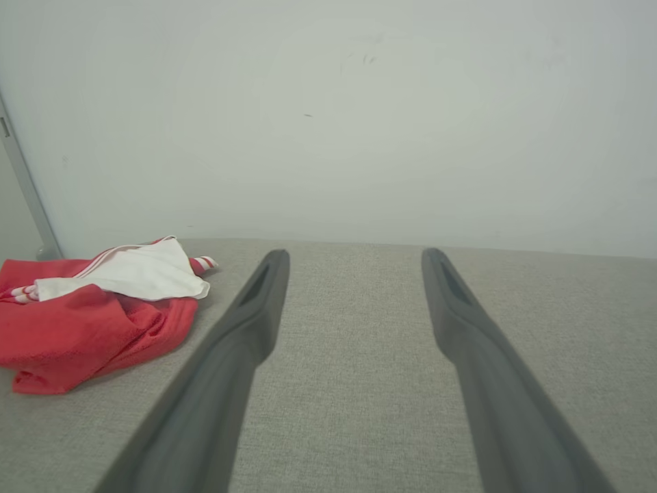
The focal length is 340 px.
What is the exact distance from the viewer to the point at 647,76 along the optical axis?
1.541ft

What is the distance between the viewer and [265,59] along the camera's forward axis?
0.569 m

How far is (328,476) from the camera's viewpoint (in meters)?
0.207

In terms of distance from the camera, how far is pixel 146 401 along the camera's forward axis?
0.264 m

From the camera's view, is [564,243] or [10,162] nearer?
[564,243]

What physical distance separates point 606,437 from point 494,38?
0.552 meters

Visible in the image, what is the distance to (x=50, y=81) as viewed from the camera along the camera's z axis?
646 millimetres

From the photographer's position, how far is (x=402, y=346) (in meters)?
0.292

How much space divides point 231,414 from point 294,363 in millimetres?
222

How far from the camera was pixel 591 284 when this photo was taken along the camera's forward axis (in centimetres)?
35.8

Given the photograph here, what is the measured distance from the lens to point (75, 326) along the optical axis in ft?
0.852

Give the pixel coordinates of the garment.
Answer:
(78, 314)

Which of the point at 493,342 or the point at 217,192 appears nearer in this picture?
the point at 493,342

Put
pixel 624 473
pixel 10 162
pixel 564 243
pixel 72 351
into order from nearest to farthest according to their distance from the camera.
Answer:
pixel 624 473, pixel 72 351, pixel 564 243, pixel 10 162

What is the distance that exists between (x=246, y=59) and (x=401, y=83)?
0.267 m

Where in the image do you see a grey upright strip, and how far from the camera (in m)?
(6, 129), 0.689 m

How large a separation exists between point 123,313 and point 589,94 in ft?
2.337

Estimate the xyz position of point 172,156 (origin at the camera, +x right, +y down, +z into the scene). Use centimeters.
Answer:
(-30.2, -17.6, 67.9)

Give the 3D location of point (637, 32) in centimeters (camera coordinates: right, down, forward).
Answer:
(48.9, -34.1, 44.6)
